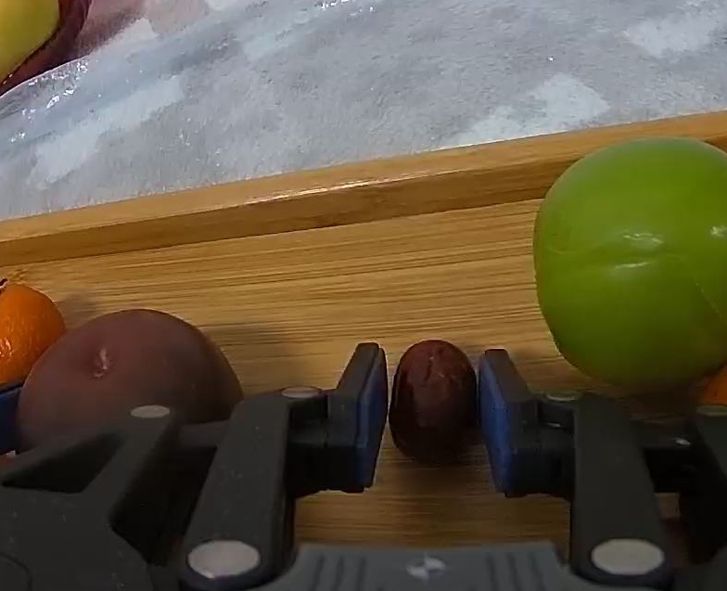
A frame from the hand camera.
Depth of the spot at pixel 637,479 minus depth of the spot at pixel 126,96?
-0.278m
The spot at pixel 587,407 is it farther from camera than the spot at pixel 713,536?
Yes
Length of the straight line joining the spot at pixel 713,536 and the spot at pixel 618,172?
0.086m
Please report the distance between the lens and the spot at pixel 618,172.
0.136m
